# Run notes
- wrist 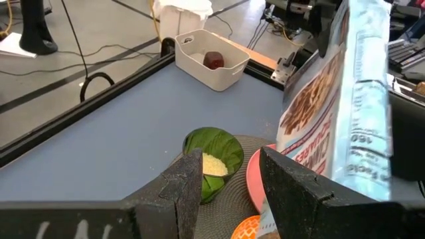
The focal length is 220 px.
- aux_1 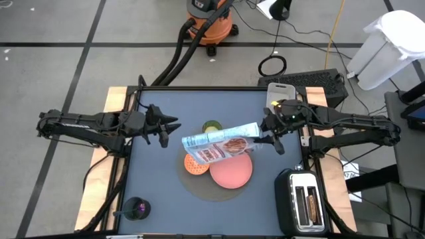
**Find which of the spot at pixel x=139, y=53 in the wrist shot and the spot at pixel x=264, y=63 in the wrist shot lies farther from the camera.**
The spot at pixel x=139, y=53 in the wrist shot

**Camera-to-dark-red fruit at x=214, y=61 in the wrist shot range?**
63 cm

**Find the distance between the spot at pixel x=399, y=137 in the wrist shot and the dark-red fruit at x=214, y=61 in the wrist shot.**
48 cm

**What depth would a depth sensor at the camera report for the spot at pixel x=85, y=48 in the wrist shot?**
203 cm

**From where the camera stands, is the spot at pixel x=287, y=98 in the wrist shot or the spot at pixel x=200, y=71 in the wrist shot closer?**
The spot at pixel x=287, y=98 in the wrist shot

